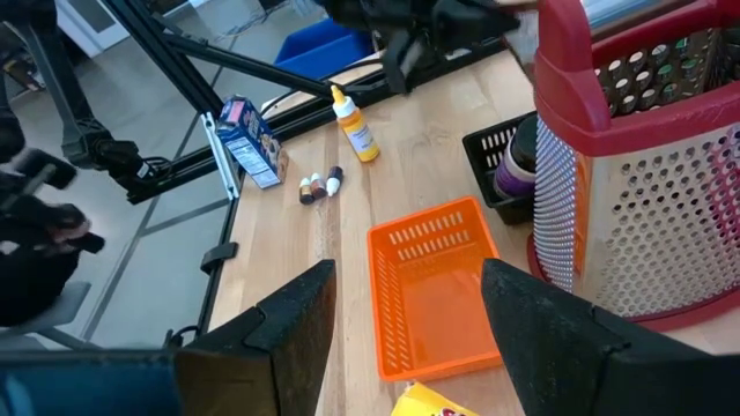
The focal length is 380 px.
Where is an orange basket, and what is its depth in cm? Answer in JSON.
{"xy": [430, 247], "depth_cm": 39.0}
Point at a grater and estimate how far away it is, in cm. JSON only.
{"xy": [638, 93], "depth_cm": 24.7}
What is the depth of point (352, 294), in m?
0.407
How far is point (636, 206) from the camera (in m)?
0.200
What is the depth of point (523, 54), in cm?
37.7
